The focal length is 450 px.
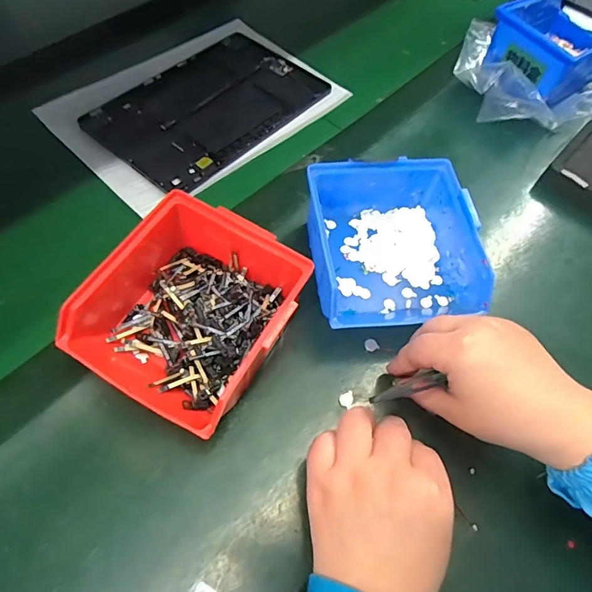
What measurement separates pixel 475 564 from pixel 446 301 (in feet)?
0.620

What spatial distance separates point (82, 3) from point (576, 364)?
3.375 feet

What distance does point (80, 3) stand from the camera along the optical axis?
868 millimetres

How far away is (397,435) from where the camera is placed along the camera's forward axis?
10.29 inches

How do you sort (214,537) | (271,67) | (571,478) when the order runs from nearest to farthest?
(571,478) < (214,537) < (271,67)

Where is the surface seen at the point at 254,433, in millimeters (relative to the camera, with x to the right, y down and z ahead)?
(-29, 95, 309)

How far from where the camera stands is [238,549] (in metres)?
0.272

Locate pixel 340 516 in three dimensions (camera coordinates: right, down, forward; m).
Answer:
(0.024, 0.116, 0.235)

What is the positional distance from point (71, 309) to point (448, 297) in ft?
0.931

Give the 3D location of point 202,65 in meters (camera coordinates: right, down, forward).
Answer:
(-0.107, -0.262, 0.508)

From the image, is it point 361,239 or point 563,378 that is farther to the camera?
point 361,239

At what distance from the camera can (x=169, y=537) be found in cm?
27.5

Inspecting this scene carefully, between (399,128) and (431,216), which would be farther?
(399,128)

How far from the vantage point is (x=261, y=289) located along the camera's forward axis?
13.72 inches

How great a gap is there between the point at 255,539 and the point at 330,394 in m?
0.108

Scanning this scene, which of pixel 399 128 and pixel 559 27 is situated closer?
pixel 399 128

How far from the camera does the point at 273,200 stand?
412 mm

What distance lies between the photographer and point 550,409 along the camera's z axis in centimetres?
24.8

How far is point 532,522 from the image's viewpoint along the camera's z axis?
0.298m

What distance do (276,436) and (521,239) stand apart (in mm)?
288

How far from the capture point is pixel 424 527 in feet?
0.745

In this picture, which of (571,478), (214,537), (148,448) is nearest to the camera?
(571,478)

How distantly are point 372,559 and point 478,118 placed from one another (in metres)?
0.461
